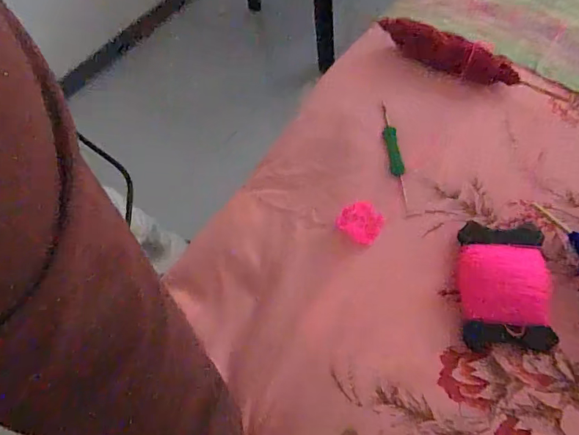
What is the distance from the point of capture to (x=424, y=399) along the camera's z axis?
415 millimetres

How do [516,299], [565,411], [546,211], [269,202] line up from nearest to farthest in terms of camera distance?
[565,411] < [516,299] < [546,211] < [269,202]

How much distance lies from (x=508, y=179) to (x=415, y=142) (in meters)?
0.110

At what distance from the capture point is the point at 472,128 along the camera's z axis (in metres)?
0.529

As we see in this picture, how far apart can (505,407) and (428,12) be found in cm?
53.1

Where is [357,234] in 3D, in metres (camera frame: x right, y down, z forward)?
(0.074, 0.018, 0.493)

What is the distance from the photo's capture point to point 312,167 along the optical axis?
0.568 metres

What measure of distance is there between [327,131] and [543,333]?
12.99 inches

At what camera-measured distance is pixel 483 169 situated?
0.507 m

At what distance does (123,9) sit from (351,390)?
579 mm

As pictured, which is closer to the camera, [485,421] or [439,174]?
[485,421]

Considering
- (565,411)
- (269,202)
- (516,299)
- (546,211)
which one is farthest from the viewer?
(269,202)

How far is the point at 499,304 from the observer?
17.33 inches

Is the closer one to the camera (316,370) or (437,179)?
(316,370)

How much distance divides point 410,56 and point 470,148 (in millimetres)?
155

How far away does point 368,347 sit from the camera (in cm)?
44.9

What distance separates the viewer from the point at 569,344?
419 mm

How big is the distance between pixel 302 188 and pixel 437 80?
21.7cm

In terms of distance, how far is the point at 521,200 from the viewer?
489mm

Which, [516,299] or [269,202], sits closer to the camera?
[516,299]

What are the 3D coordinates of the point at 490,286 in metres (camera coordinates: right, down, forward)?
(0.201, 0.069, 0.448)

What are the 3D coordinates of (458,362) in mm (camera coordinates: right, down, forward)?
(161, 138, 427)

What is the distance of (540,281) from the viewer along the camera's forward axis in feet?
1.430
